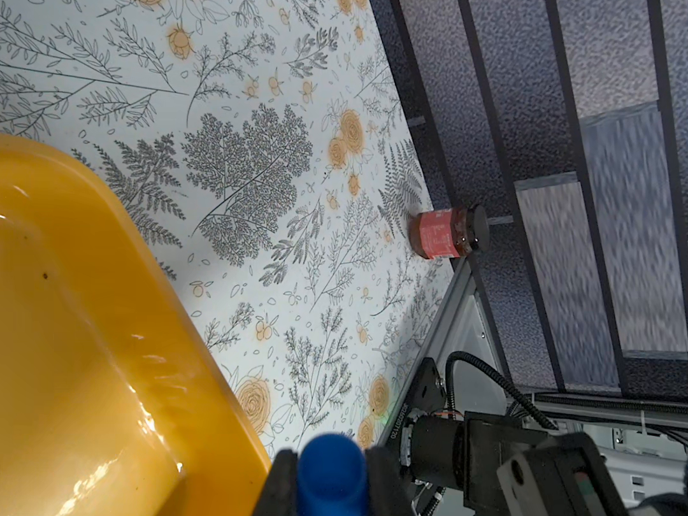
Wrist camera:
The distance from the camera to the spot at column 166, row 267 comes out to 27.0cm.
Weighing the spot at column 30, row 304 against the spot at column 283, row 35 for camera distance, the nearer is the spot at column 30, row 304.
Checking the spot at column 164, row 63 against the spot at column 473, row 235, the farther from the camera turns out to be the spot at column 473, row 235.
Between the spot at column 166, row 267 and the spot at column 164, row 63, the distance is 12.8cm.
